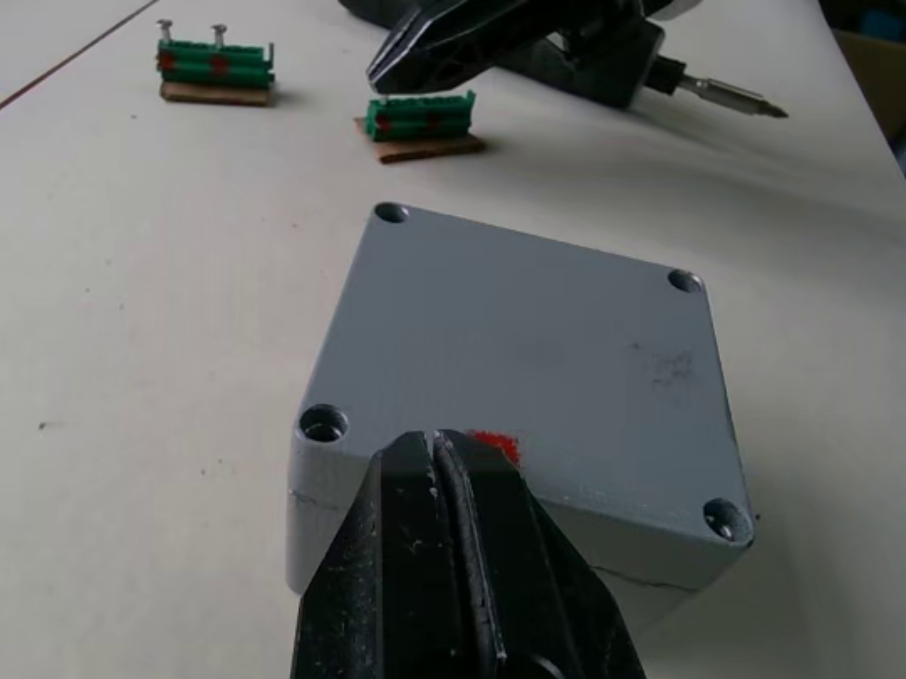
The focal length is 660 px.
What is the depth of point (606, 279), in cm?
14.0
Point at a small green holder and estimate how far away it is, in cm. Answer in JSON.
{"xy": [420, 116], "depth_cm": 26.4}
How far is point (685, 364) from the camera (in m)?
0.125
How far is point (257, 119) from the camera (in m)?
0.270
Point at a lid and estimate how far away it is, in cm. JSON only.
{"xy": [527, 359], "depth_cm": 12.0}
